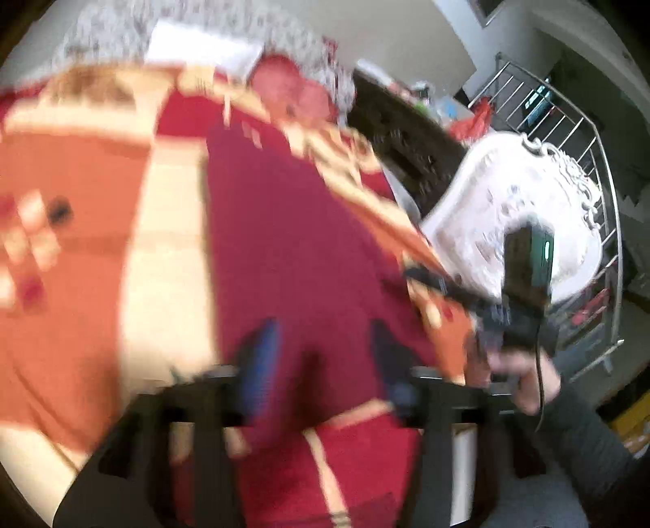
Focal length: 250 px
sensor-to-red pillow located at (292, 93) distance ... 0.753 m
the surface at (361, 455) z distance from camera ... 0.155 m
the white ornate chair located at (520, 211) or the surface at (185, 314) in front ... The surface at (185, 314)
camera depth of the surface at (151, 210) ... 0.183 m
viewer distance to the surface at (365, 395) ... 0.194 m
